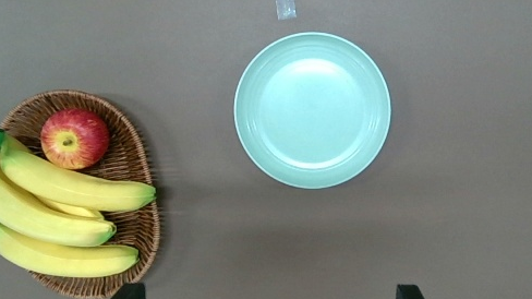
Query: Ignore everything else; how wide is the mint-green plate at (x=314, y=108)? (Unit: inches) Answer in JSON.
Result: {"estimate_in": 8}
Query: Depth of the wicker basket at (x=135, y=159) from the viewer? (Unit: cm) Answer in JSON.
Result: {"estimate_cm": 54}
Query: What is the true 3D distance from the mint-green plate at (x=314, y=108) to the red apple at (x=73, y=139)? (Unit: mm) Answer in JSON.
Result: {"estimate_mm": 292}
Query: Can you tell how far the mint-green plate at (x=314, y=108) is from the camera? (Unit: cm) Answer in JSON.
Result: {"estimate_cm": 55}
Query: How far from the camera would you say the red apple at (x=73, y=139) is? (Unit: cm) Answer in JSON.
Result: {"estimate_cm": 49}
